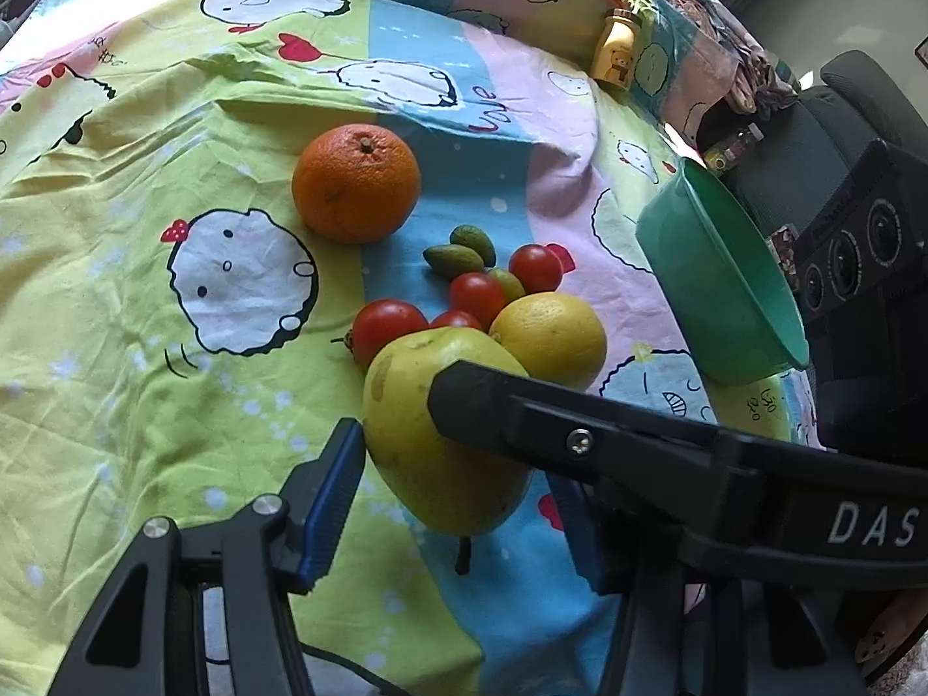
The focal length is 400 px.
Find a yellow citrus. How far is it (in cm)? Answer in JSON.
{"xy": [551, 338], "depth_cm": 16.7}
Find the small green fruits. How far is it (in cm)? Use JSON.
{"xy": [453, 259], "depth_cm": 20.9}
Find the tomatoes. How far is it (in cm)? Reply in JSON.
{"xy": [388, 325], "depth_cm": 16.2}
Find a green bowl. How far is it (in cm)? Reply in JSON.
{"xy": [720, 292], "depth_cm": 22.2}
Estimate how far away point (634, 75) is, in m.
0.578
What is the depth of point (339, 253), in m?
0.196
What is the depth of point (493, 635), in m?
0.108
